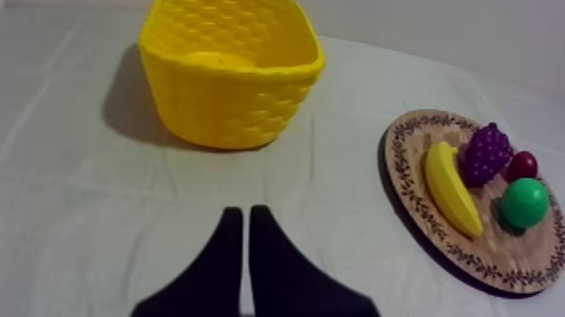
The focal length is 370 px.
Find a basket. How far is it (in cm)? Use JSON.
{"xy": [238, 44], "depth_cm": 54.2}
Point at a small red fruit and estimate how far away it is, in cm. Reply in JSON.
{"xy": [523, 165], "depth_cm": 43.6}
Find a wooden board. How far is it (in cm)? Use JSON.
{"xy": [512, 258], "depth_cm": 34.2}
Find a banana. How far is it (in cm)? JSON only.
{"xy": [449, 192], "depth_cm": 37.5}
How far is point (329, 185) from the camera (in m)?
0.399
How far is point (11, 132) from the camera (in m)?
0.371
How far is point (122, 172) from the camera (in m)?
0.361
